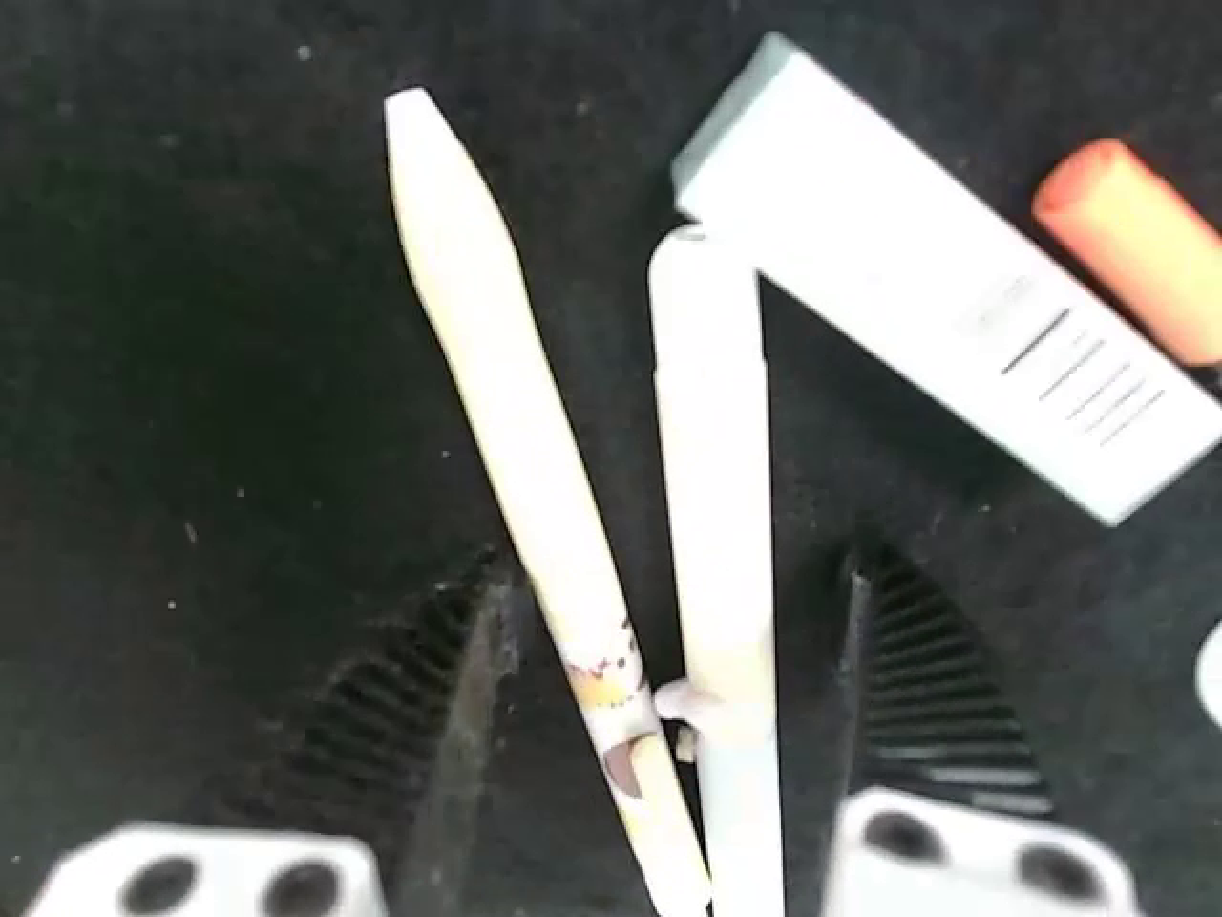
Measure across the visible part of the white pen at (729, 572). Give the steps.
Physical size ≈ 1.3 cm
Opposite edges: (674, 574), (771, 571)
Apparent size = √((771 − 674)² + (574 − 571)²) = 97 px
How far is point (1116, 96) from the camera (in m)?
0.09
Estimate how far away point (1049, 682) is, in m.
0.12
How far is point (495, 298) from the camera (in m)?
0.10
